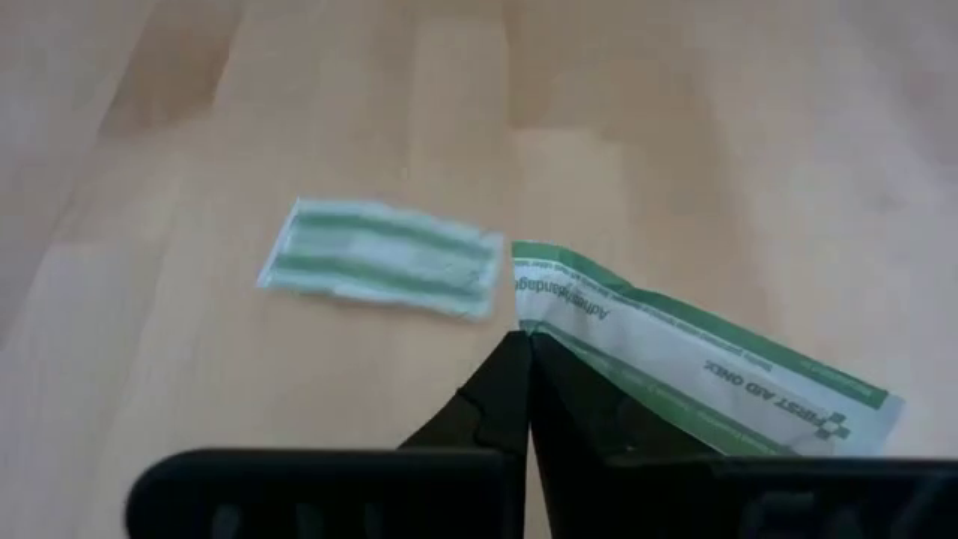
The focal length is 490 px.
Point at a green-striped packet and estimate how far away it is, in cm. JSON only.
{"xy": [367, 252], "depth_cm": 19.2}
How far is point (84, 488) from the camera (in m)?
0.153
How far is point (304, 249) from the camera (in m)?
0.193
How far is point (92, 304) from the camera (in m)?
0.182
